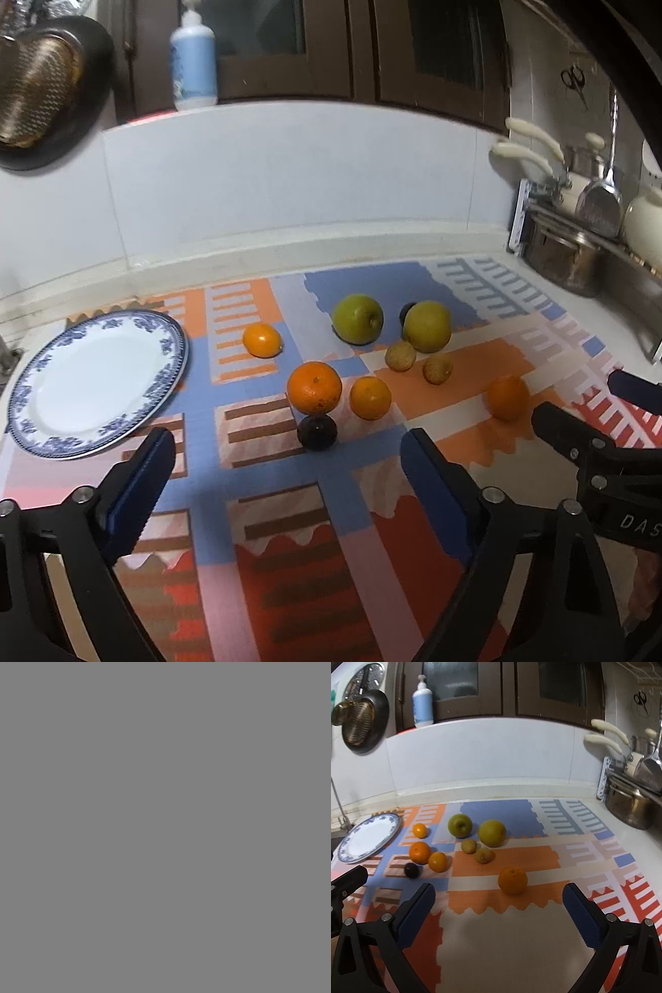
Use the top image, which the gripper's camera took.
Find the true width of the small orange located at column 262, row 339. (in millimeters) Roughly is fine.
37 mm
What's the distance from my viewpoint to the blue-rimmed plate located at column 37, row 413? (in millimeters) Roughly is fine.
232 mm
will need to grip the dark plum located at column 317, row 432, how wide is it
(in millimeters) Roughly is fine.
28 mm
